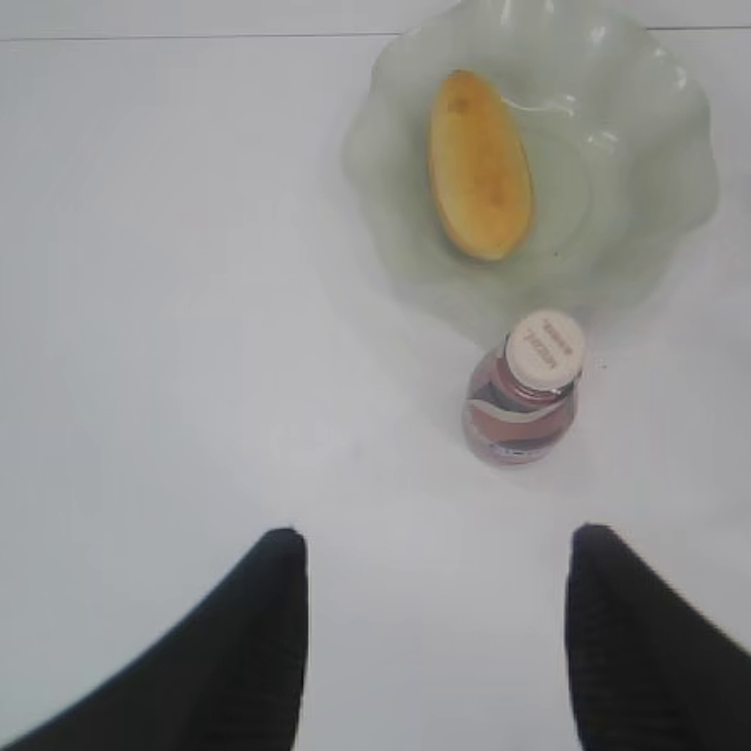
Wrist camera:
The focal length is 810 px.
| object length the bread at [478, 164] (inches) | 5 |
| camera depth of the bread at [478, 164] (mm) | 466 |
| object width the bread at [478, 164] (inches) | 2 |
